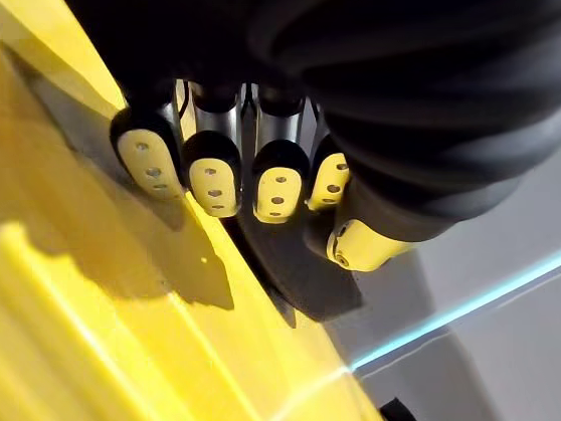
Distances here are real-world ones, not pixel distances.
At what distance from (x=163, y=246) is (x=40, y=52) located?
73 mm

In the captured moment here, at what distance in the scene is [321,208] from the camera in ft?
0.365

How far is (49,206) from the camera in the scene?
11.2 cm

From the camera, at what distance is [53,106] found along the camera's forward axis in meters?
0.093

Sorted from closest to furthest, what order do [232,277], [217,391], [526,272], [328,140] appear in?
[217,391], [328,140], [232,277], [526,272]

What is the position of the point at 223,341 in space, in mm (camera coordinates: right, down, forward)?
(-21, 49, 113)

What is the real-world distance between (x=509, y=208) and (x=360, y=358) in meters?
0.561

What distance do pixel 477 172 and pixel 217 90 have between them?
80 millimetres

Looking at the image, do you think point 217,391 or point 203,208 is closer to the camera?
point 217,391

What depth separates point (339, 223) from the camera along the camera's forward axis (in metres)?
0.102

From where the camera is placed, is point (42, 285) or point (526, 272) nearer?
point (42, 285)

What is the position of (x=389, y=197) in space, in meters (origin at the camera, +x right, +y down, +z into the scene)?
(0.026, -0.003, 0.071)

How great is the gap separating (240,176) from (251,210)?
0.092 meters

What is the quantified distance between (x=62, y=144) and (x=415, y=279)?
875 millimetres

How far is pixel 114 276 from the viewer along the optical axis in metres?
0.070

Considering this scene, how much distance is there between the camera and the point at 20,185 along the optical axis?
0.092 meters

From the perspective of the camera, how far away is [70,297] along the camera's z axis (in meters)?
0.101

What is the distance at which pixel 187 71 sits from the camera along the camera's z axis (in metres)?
0.073

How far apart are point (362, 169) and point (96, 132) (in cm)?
9.1

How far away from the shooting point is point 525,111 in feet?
0.165

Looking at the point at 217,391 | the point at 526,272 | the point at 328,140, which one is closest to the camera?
the point at 217,391

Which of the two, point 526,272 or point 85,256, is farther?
point 526,272

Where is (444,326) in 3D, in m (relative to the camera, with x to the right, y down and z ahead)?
(0.462, 0.326, 0.838)
